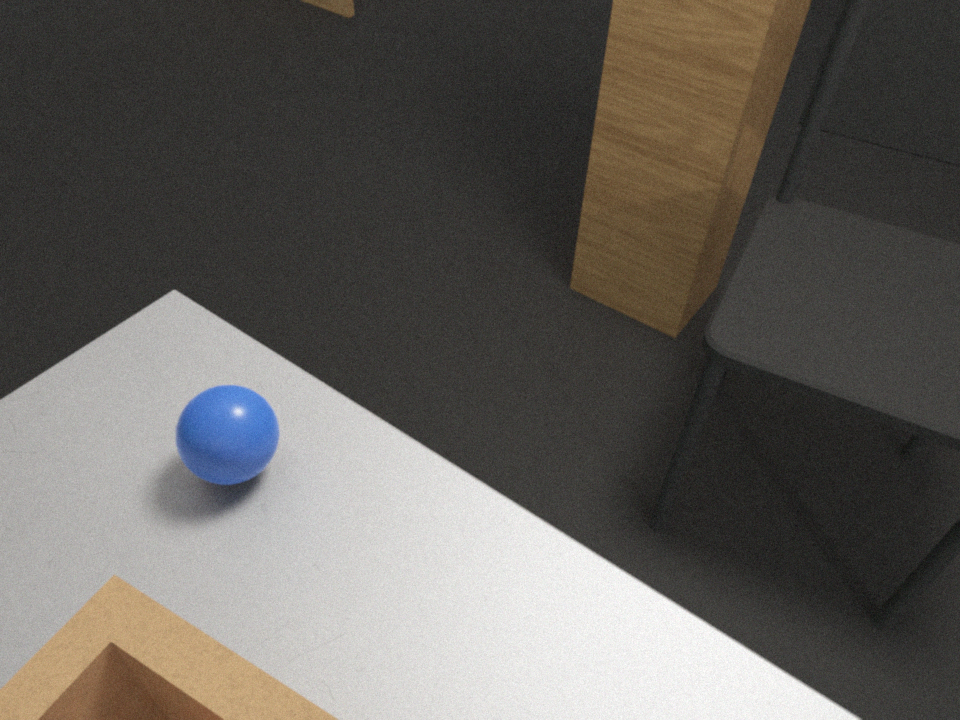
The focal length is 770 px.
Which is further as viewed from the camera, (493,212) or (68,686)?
(493,212)

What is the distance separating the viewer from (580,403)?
61.18 inches

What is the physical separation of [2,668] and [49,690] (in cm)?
10.0

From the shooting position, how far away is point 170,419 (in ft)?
1.112

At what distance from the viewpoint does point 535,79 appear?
8.255 ft

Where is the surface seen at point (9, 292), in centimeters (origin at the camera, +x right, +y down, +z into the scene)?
(-106.0, -15.2, 173.1)

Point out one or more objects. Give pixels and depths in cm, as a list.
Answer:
- ball [227, 434]: 29.0 cm

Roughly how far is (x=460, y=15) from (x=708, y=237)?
5.806ft

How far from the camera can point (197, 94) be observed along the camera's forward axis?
2.380 m

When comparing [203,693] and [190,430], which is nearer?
[203,693]

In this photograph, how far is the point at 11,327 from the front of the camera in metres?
1.655

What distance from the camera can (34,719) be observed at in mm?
181

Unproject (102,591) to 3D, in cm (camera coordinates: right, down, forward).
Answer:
(-10.0, 6.1, 20.3)

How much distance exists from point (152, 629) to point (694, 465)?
1357 millimetres

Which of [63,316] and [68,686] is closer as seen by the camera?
[68,686]

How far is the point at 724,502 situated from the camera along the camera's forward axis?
1.400 meters

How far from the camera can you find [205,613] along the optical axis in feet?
0.911

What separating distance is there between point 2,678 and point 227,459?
0.101m
